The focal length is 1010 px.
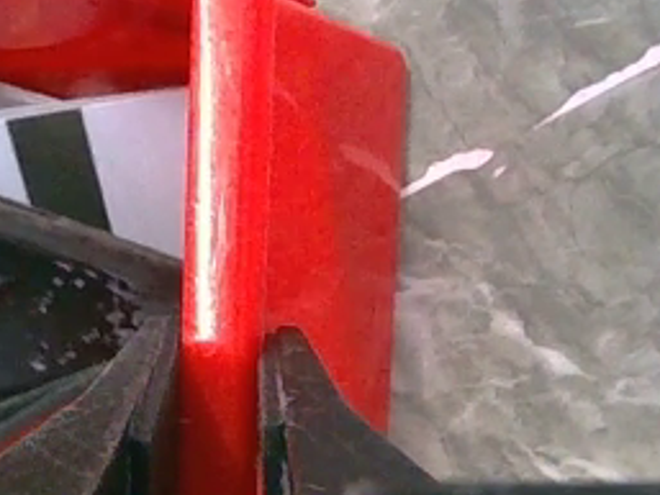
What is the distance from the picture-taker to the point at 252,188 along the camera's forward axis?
0.126m

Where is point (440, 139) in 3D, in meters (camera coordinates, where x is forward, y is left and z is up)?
(0.198, -0.021, 0.021)

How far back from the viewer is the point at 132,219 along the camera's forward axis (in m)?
0.176

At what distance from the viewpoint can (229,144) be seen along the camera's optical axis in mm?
125

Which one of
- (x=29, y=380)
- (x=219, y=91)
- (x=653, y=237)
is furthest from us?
(x=653, y=237)

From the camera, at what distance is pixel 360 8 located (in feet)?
0.668

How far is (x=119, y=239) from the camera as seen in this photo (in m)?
0.159

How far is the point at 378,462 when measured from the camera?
9.3cm

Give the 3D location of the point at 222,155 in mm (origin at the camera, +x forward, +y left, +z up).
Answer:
(125, 14, 12)

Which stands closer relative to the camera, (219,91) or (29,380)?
(219,91)

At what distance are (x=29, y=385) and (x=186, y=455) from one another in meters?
0.041

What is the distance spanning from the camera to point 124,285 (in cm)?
15.9

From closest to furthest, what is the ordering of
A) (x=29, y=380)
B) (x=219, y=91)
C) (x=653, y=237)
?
(x=219, y=91) → (x=29, y=380) → (x=653, y=237)

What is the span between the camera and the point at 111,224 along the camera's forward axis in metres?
0.176

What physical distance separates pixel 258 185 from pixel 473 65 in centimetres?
8.2

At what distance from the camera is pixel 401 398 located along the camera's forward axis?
20.3cm

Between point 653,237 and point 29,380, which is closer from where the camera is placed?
point 29,380

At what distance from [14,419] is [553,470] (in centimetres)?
9.8

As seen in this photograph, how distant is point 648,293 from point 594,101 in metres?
0.036

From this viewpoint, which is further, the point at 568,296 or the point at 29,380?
the point at 568,296

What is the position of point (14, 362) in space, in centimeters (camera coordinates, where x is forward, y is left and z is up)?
(15.5, 4.9, -1.8)

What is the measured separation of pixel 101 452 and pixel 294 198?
64 millimetres

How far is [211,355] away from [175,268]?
3.9cm
